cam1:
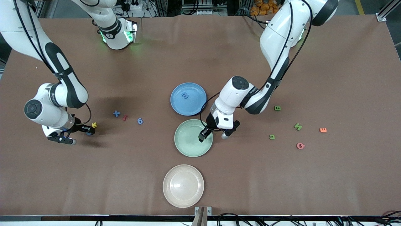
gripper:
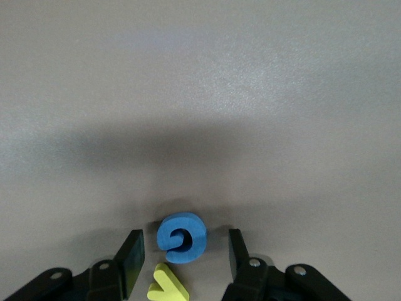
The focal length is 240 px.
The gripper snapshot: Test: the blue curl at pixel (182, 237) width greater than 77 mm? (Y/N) N.
